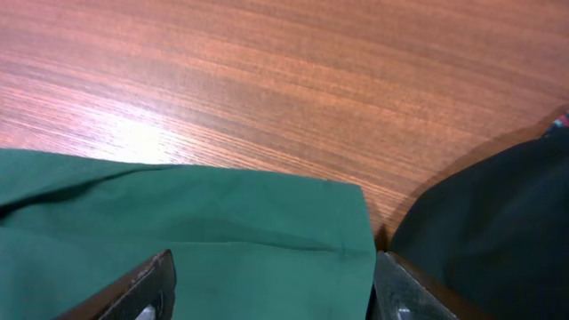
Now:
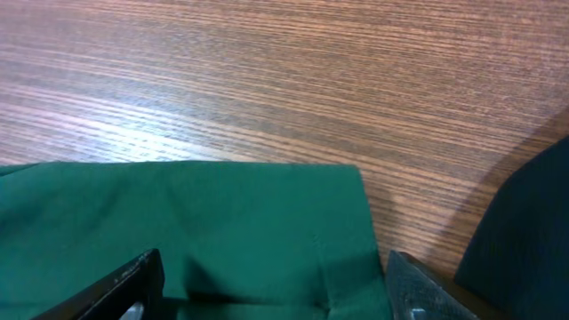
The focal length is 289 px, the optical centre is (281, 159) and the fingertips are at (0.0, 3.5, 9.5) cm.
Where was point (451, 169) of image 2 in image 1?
[395, 187]
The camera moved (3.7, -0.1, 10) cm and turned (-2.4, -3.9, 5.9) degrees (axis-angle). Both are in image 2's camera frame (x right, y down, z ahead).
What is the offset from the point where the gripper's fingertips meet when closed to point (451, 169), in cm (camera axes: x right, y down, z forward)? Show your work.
Match in image 1: (395, 187)
Lens distortion: small
Without the rotation = (395, 187) rotated by (2.4, 3.9, -5.9) degrees = (420, 162)
Shift in x = 420 - 451 = -31 px
Pixels from centre = 420 - 281 = 139 px
Depth = (focal length × move right - pixels from centre × move ahead) / shift = (289 × 3.7 - 139 × 10) / (-31) = (1069.3 - 1390) / (-31) = -320.7 / (-31) = 10.3 cm
Right of the camera = (x - centre x) × depth / focal length = (451 - 281) × 10.3 / 289 = 6.1 cm
Down from the camera = (y - centre y) × depth / focal length = (169 - 159) × 10.3 / 289 = 0.4 cm
Offset = (right, down, depth) - fingertips = (6.1, 0.4, 10.3) - (0.0, 3.5, 9.5) = (6.1, -3.1, 0.8) cm
Between the fingers? no
